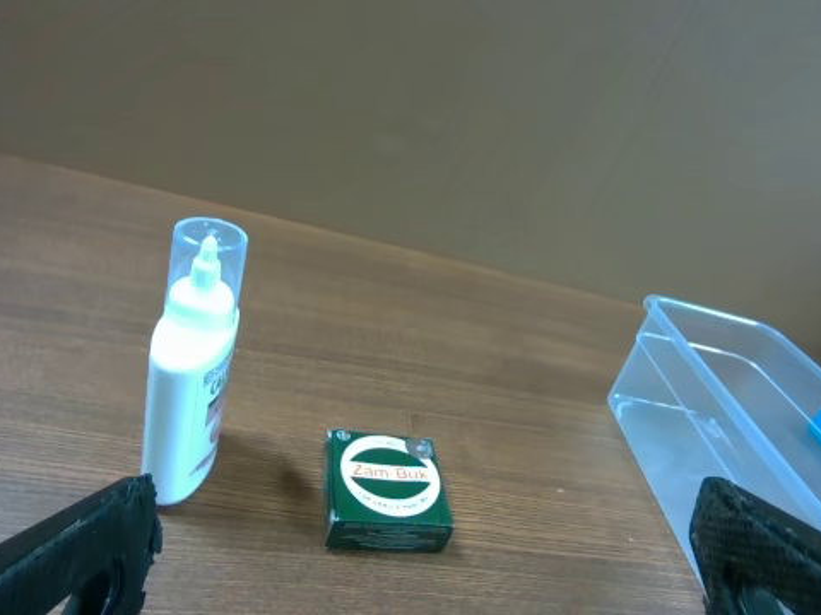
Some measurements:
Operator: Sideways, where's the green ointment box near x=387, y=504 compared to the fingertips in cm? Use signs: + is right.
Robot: -2.1
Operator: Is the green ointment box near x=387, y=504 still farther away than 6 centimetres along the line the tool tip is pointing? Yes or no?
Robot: Yes.
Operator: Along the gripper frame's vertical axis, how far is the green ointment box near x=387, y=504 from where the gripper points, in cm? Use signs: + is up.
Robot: -14.2
